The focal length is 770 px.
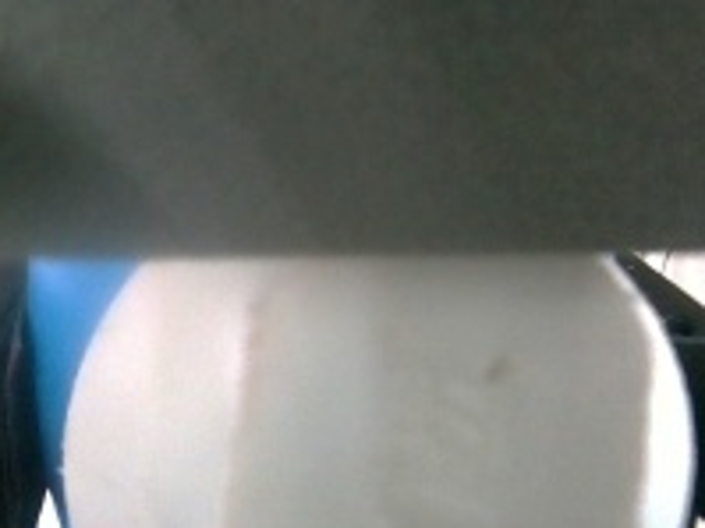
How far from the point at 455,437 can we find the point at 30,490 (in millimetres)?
46

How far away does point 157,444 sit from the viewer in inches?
2.34

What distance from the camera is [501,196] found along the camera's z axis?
0.163ft

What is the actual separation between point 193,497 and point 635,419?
0.111 feet

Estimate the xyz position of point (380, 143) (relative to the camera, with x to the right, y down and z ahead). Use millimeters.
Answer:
(2, -7, 46)

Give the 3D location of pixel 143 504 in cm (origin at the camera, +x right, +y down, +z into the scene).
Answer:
(-1.7, 1.9, 6.0)

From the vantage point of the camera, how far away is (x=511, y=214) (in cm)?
5.1

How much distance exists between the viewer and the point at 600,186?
0.050 m

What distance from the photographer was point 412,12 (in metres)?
0.041

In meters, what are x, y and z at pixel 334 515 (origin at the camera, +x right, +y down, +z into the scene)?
(-0.002, 0.018, 0.058)

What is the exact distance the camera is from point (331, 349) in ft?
0.187

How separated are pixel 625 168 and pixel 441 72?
0.54 inches

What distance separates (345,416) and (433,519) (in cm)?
1.0

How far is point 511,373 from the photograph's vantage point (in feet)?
0.199

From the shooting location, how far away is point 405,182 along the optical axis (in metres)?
0.048

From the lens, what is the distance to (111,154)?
0.142 feet
